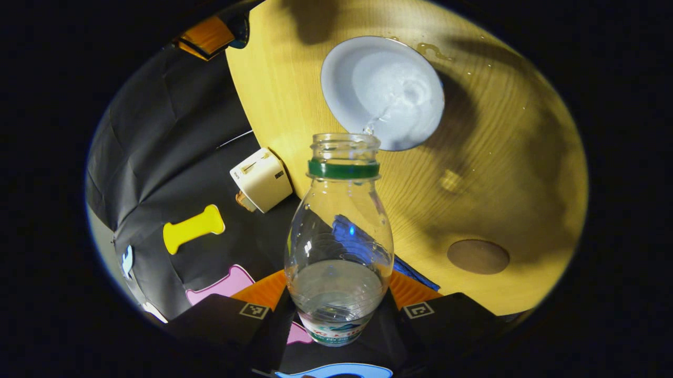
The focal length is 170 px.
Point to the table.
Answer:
(505, 174)

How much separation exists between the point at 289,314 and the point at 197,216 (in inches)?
23.80

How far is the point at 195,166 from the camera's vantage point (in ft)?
1.60

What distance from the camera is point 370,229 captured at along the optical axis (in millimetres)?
75

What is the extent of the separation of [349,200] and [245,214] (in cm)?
56.4

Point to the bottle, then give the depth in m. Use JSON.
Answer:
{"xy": [338, 252], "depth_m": 0.072}

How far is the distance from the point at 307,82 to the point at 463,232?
0.916 ft

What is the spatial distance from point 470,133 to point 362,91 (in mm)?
83

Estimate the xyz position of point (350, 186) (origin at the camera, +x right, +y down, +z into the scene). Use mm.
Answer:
(6, -3, 75)

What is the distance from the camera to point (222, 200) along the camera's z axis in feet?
1.66

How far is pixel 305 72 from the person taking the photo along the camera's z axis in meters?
0.15

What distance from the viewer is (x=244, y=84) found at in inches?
10.33

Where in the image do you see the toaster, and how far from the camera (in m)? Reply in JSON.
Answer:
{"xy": [261, 178], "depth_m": 0.449}

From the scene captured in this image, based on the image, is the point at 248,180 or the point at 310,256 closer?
the point at 310,256

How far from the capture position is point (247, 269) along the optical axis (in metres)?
0.43

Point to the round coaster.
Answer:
(478, 256)

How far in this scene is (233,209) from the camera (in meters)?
0.51

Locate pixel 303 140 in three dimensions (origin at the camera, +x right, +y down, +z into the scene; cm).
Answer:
(-6.2, -10.8, 29.6)

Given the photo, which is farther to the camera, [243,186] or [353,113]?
[243,186]

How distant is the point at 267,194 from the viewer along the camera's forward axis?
503 mm

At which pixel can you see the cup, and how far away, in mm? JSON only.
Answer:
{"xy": [347, 68], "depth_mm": 76}
